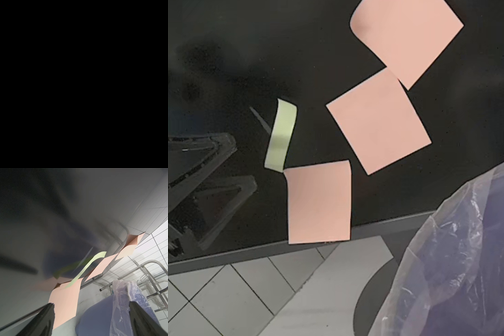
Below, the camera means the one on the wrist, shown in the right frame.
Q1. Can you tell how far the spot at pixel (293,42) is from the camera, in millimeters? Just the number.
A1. 441

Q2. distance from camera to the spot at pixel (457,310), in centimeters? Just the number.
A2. 29.1

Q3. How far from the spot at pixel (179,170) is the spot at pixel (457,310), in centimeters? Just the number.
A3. 25.3

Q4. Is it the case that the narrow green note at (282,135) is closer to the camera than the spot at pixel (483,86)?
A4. No

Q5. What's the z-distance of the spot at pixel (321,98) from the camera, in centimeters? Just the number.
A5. 45.6

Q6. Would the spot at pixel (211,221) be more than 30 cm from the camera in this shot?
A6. Yes

